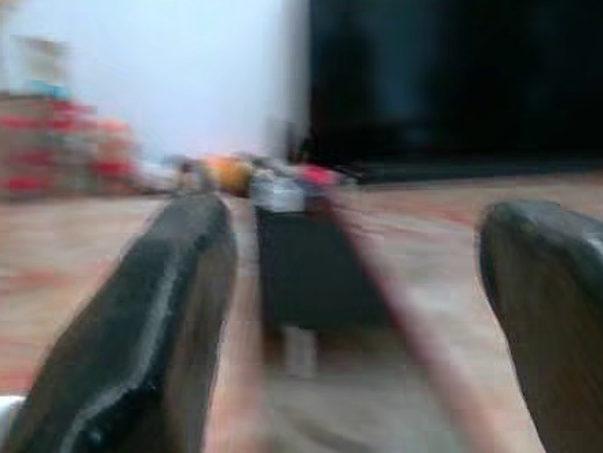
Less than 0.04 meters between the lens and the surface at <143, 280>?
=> No.
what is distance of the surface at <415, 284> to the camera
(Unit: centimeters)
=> ~51.0 centimeters.
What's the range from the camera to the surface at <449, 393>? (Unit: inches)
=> ~13.3 inches.
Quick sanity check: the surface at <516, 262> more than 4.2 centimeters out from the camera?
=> Yes.
